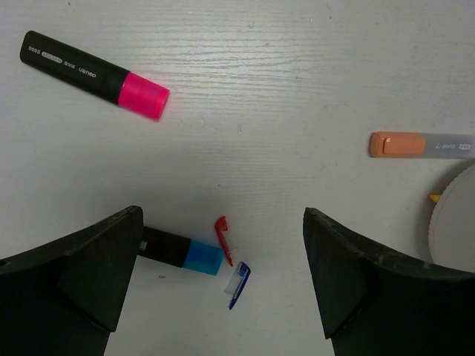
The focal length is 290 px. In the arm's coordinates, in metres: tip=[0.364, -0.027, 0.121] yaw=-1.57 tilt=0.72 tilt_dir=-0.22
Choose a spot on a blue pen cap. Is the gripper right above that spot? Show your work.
Blue pen cap: pixel (203, 259)
Going straight down, the gripper lands at: (203, 177)
Error right in the image: about -0.002 m
Error up in the image: about -0.072 m
Image right, in the arm's axes = (cos(yaw), sin(yaw)) = (cos(-1.57), sin(-1.57)) = (0.001, -1.000)
Image up, in the arm's axes = (-sin(yaw), cos(yaw)) = (1.000, 0.001)
Move = error right * image right + error up * image up = -0.002 * (0.001, -1.000) + (-0.072) * (1.000, 0.001) = (-0.072, 0.002) m
New position = tip + move = (0.364, -0.027) + (-0.072, 0.002) = (0.292, -0.025) m
Distance to move = sqrt((-0.072)^2 + 0.002^2) = 0.072 m
Lined up (within 0.02 m)? 0.072 >= 0.02, so no
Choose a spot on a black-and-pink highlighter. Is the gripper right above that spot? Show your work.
Black-and-pink highlighter: pixel (113, 83)
Going straight down, the gripper lands at: (203, 177)
Error right in the image: about -0.067 m
Error up in the image: about 0.076 m
Image right, in the arm's axes = (cos(yaw), sin(yaw)) = (cos(-1.57), sin(-1.57)) = (0.001, -1.000)
Image up, in the arm's axes = (-sin(yaw), cos(yaw)) = (1.000, 0.001)
Move = error right * image right + error up * image up = -0.067 * (0.001, -1.000) + 0.076 * (1.000, 0.001) = (0.076, 0.067) m
New position = tip + move = (0.364, -0.027) + (0.076, 0.067) = (0.440, 0.040) m
Distance to move = sqrt(0.076^2 + 0.067^2) = 0.101 m
Lined up (within 0.02 m)? 0.101 >= 0.02, so no
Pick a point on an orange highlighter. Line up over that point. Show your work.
Orange highlighter: pixel (387, 144)
Going straight down, the gripper lands at: (203, 177)
Error right in the image: about 0.163 m
Error up in the image: about 0.028 m
Image right, in the arm's axes = (cos(yaw), sin(yaw)) = (cos(-1.57), sin(-1.57)) = (0.001, -1.000)
Image up, in the arm's axes = (-sin(yaw), cos(yaw)) = (1.000, 0.001)
Move = error right * image right + error up * image up = 0.163 * (0.001, -1.000) + 0.028 * (1.000, 0.001) = (0.028, -0.163) m
New position = tip + move = (0.364, -0.027) + (0.028, -0.163) = (0.392, -0.190) m
Distance to move = sqrt(0.028^2 + (-0.163)^2) = 0.165 m
Already lined up (within 0.02 m)? 0.165 >= 0.02, so no
